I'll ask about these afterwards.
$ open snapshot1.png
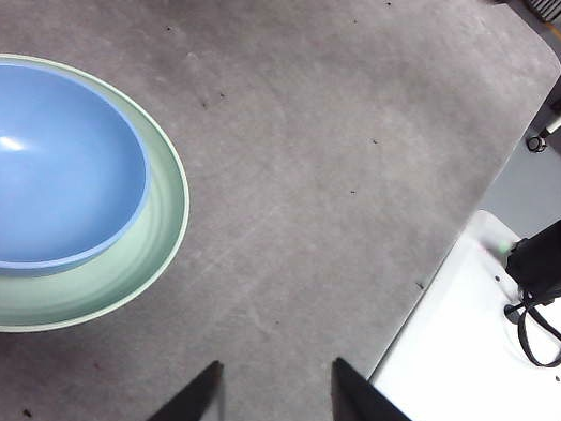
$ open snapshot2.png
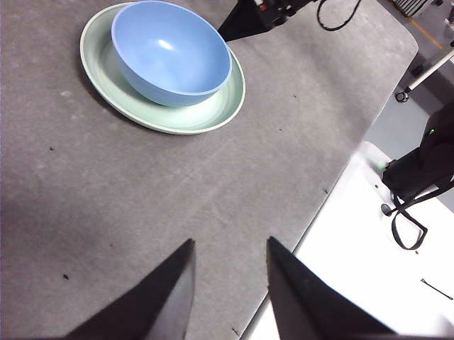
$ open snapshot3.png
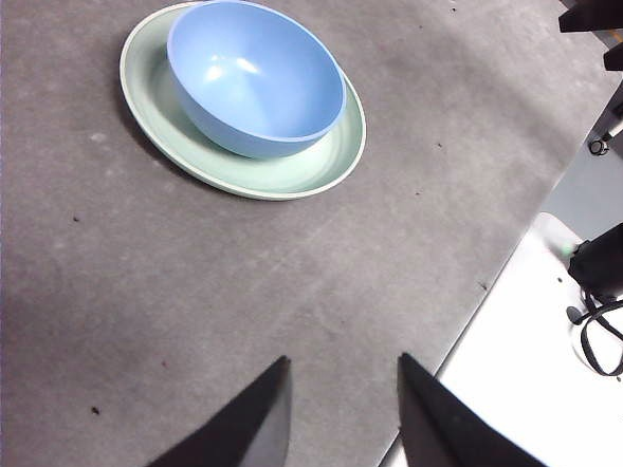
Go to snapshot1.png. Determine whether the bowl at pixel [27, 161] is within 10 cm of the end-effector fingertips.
nope
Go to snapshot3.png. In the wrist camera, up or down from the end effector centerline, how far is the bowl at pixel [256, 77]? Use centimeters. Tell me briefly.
Should be 7 cm up.
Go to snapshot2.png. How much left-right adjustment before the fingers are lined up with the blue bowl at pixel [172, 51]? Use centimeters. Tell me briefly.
Something like 8 cm to the left.
